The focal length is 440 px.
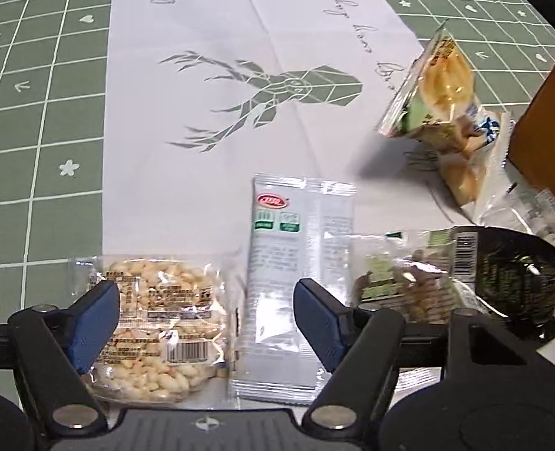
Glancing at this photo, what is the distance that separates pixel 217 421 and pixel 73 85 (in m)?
0.32

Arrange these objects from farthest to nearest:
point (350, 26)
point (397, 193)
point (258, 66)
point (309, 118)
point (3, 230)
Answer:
point (350, 26)
point (258, 66)
point (309, 118)
point (397, 193)
point (3, 230)

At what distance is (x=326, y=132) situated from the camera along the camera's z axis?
12.07 inches

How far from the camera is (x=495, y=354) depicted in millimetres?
85

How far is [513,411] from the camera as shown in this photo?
61 mm

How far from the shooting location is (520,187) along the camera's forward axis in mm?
304

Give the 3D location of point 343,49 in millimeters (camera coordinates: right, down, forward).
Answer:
(62, -152, 363)

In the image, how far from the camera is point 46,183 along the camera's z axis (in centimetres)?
25.6

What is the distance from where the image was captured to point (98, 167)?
267 mm

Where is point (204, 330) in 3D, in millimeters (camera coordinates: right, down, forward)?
(-33, 49, 201)

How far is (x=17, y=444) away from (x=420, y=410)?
60 millimetres

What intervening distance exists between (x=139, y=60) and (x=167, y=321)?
0.748ft

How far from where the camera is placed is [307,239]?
0.25 m

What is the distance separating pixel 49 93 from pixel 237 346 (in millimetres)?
241

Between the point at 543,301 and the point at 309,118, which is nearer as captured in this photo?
the point at 543,301

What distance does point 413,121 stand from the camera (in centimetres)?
25.4

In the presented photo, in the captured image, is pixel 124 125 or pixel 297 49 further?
pixel 297 49
